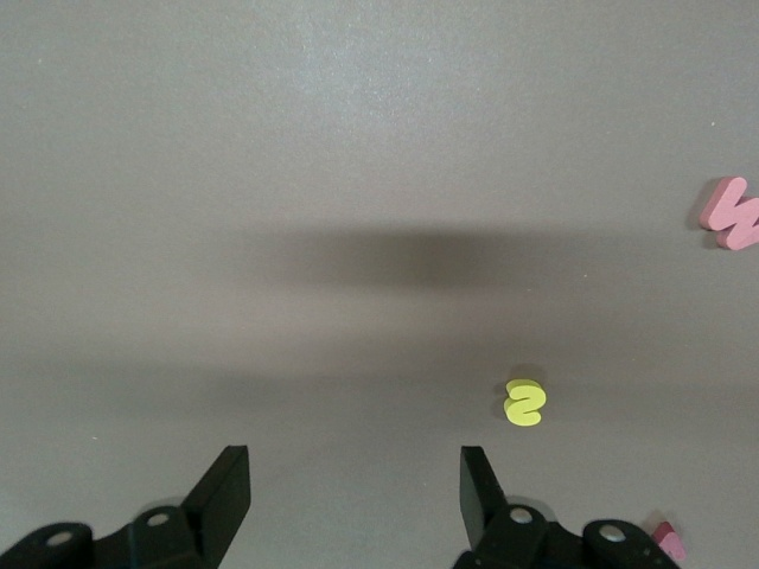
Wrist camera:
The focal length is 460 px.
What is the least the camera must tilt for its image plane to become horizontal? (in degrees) 16
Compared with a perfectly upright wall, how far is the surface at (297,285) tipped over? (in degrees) 90
